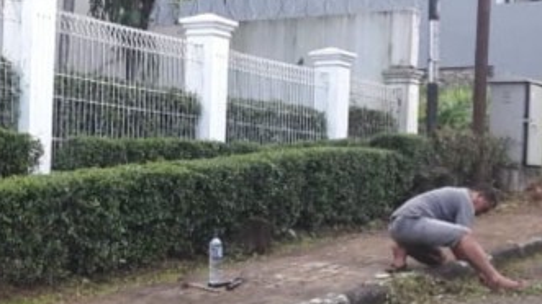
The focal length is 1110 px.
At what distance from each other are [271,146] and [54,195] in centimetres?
468

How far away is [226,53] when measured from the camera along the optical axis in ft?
39.9

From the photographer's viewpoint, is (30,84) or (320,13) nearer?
(30,84)

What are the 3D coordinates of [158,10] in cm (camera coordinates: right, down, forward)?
(-181, -226, 1785)

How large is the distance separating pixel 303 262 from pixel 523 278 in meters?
1.82

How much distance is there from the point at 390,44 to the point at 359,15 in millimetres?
686

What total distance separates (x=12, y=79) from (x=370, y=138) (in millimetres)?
5589

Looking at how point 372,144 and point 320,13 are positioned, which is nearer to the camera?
point 372,144

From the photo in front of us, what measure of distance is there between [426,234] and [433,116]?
633 cm

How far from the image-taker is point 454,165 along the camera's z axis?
555 inches

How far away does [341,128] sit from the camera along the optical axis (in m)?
14.3

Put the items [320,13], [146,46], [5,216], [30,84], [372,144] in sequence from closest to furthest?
[5,216] < [30,84] < [146,46] < [372,144] < [320,13]

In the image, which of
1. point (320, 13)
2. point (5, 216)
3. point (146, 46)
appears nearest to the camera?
point (5, 216)

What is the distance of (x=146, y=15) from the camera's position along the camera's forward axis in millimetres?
14110

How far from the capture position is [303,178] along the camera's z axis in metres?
11.0

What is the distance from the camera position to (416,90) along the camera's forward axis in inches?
636

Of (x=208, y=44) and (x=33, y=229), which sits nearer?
(x=33, y=229)

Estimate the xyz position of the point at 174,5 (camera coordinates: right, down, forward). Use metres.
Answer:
(-1.54, -2.33, 17.79)

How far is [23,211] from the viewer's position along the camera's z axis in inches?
303

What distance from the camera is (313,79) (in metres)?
14.2

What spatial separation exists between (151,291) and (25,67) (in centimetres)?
241

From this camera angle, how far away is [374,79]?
54.2 feet

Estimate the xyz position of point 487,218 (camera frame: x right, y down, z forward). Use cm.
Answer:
(244, 76, 1298)
